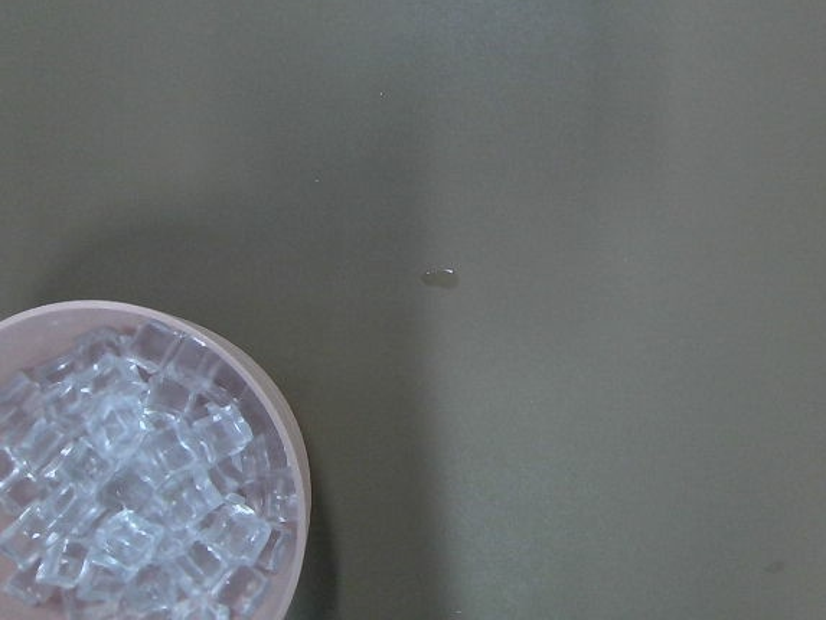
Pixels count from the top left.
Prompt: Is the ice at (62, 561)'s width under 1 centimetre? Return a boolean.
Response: false

